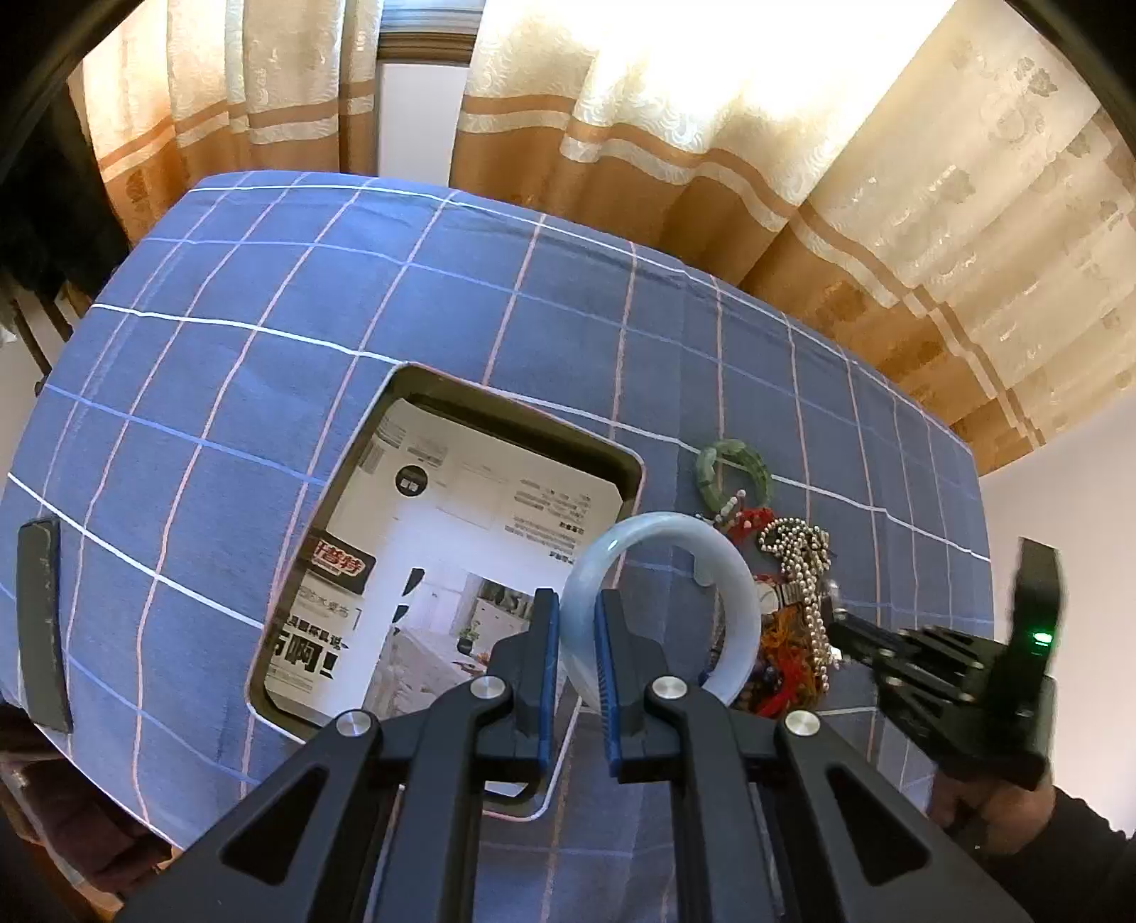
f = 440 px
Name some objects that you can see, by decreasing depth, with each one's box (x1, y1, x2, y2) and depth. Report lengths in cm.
- silver bead necklace: [758, 517, 833, 693], 30.0 cm
- red tassel: [756, 650, 803, 718], 24.5 cm

